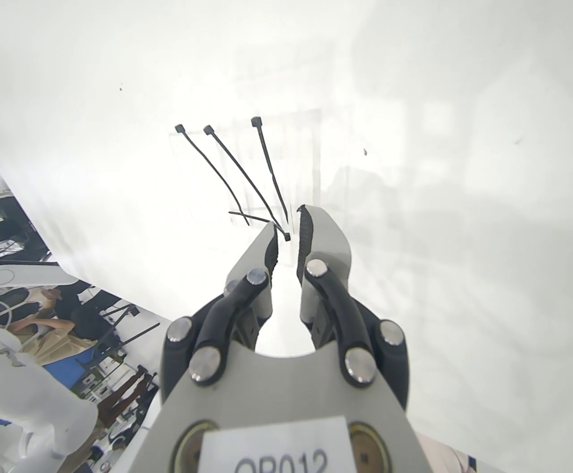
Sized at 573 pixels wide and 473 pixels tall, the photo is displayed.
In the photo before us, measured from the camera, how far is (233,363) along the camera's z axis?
0.202 ft

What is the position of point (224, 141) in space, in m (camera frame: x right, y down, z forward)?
(-0.055, -0.071, 0.169)

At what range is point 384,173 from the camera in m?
0.13

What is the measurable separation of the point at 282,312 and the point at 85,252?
478mm

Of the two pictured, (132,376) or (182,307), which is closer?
(182,307)

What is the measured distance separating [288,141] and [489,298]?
0.17 metres

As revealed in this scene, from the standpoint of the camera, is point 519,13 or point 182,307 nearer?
point 519,13

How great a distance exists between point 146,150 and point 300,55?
0.19 meters

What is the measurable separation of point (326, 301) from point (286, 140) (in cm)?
11.9

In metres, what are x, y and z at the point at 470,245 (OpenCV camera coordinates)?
(0.113, 0.013, 0.127)

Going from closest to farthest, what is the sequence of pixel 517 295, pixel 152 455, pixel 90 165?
pixel 152 455 < pixel 517 295 < pixel 90 165

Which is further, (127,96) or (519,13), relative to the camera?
(127,96)

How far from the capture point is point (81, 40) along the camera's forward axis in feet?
0.62

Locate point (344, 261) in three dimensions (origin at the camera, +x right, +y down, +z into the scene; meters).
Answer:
(0.024, 0.016, 0.089)

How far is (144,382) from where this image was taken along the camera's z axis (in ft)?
11.86

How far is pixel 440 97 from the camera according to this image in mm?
106

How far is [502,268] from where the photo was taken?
12.5 centimetres

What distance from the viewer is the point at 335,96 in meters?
0.12

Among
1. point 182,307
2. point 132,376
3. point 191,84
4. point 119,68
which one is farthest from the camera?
point 132,376

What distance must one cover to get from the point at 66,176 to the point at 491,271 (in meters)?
0.54

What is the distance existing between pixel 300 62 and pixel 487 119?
0.349 ft

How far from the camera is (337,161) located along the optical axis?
0.459ft

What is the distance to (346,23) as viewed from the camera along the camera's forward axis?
10.8 centimetres
